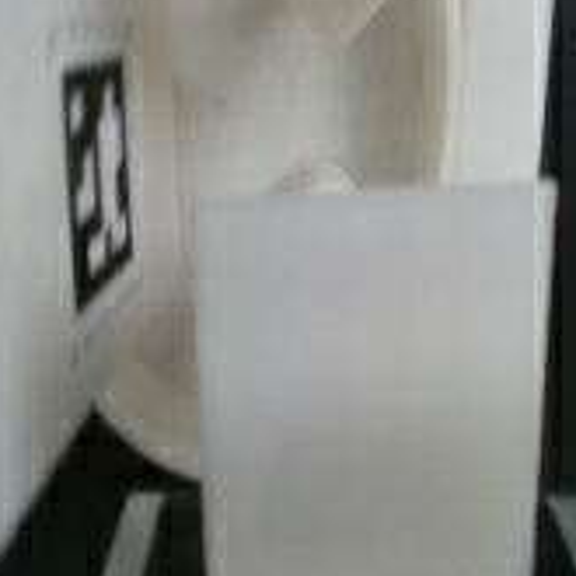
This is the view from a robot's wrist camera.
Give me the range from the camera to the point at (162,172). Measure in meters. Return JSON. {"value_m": 0.135}
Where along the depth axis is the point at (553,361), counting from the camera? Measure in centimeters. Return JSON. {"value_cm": 16.9}
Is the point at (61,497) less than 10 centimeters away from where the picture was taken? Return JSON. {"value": false}
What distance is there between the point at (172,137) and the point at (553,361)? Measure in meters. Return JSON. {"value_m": 0.121}
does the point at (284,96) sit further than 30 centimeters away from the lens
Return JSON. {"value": false}
